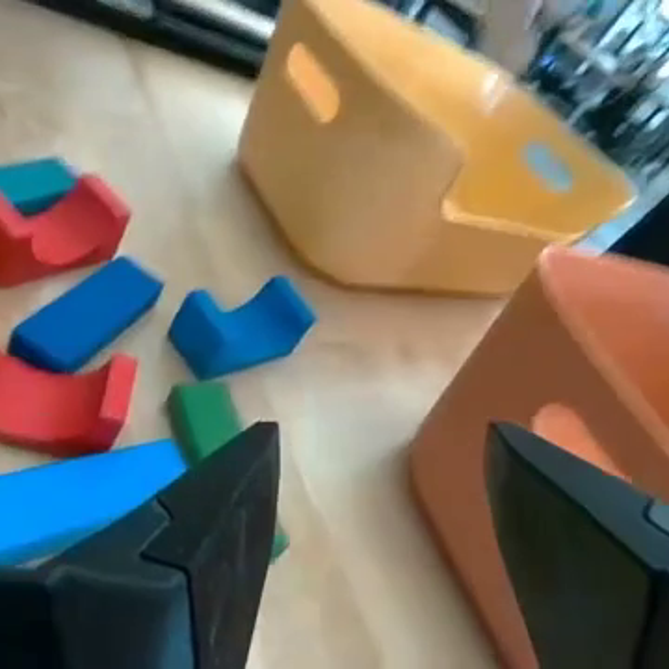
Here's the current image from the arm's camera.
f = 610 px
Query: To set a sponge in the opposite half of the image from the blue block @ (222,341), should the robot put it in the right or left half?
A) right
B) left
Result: A) right
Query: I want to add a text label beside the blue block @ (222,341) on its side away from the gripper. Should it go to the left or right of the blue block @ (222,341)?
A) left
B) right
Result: A) left
